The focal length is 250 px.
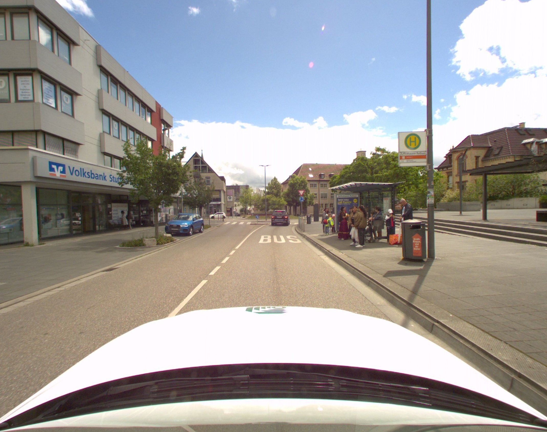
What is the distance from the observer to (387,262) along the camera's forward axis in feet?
21.3

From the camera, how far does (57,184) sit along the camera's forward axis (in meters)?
12.5

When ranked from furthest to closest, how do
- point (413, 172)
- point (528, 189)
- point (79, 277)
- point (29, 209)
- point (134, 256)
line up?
point (528, 189)
point (413, 172)
point (29, 209)
point (134, 256)
point (79, 277)

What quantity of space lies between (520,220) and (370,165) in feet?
55.9

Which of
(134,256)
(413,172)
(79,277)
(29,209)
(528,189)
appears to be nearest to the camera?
(79,277)

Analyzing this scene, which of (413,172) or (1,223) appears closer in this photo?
(1,223)

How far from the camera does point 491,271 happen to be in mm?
5284

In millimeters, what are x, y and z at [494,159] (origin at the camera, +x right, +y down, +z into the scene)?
(30388, -7700, 35654)

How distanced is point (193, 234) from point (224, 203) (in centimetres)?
5233

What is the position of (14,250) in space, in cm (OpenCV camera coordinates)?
(-1095, 143, 1002)

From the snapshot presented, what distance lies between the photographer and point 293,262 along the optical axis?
313 inches

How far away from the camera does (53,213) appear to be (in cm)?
1468

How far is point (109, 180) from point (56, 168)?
4273mm

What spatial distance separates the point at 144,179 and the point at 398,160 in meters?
10.7

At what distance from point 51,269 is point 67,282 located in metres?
1.76

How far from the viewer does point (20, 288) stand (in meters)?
5.29

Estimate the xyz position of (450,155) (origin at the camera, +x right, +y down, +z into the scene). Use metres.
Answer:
(29.07, -9.81, 42.17)

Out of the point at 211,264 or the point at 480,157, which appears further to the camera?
the point at 480,157

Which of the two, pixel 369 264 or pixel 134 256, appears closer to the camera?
pixel 369 264

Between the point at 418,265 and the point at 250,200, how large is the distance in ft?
240

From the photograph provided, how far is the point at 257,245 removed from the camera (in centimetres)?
1142

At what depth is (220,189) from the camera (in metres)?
64.0

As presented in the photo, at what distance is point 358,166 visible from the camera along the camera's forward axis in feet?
218
